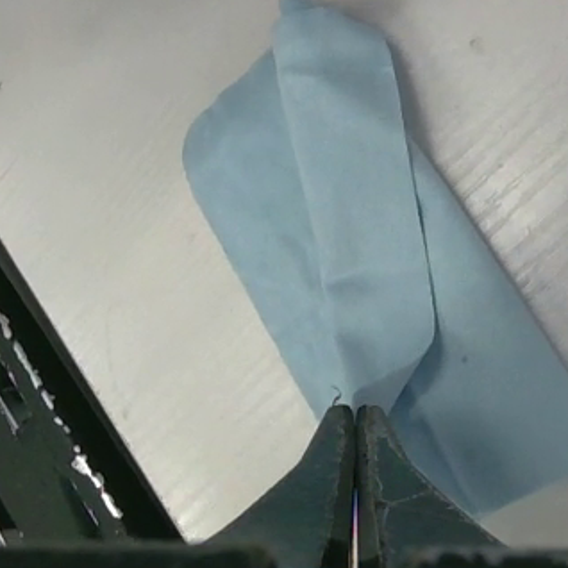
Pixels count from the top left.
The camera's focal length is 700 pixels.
The light blue cloth is approximately 6 cm in width.
The object referred to as the light blue cloth is roughly 13 cm long.
The light blue cloth has a depth from the camera of 17 cm.
